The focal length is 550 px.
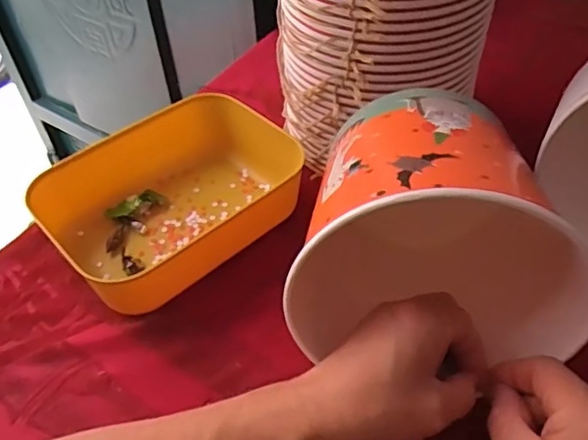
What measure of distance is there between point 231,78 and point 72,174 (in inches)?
9.69

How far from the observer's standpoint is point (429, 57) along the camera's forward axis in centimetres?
41.7

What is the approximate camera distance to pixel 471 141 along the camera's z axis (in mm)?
296

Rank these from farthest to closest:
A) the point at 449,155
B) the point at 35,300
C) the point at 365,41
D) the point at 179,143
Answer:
the point at 179,143 > the point at 35,300 > the point at 365,41 > the point at 449,155

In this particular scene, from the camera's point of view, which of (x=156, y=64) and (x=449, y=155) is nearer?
(x=449, y=155)

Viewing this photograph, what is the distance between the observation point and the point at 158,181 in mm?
500

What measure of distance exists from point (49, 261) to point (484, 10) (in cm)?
39.3

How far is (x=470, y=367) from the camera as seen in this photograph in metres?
0.323

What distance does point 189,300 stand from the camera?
1.317 feet

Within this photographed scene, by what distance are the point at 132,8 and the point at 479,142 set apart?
2.271 ft

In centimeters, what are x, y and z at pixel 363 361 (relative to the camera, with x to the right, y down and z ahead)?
(3.6, 7.3, 28.5)

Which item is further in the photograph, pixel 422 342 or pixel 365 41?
pixel 365 41

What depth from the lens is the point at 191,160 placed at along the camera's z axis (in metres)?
0.509

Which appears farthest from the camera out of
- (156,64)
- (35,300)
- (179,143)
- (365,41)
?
(156,64)

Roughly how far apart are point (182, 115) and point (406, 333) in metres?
0.292

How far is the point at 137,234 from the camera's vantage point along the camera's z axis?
17.70 inches

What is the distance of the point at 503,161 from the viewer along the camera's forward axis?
285mm

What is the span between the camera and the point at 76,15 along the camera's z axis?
95.2 centimetres

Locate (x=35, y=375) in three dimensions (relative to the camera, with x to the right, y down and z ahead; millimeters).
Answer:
(-173, 105, 370)

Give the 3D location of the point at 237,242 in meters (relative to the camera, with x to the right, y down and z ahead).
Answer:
(-0.043, 0.017, 0.417)

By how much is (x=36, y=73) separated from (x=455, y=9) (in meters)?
1.108

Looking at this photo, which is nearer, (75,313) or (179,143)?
(75,313)

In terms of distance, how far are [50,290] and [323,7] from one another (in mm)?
290
